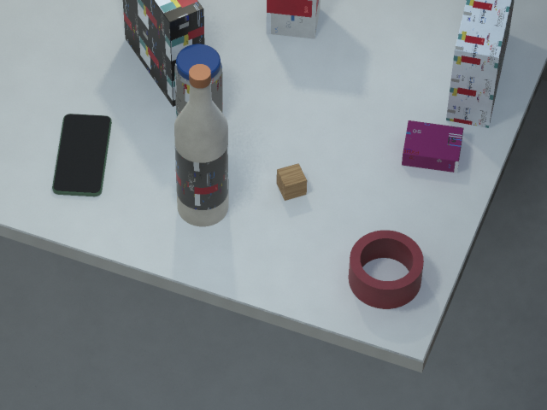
Depth reading at the bottle located at (202, 155)? Answer in m. Leave out the unit. 2.95
Need to know how much deeper the surface at (515, 301) is than the phone located at (82, 155). Answer in m. Leave out the unit. 0.66
Give me the depth of the box located at (162, 35). Answer in m. Leave out the unit. 3.13
How far away from the viewer does the block located at (291, 182) sit? Answer in m. Leave out the unit. 3.09
Please report the distance between the lens and the surface at (449, 111). Answer in m. Leave out the unit. 3.20
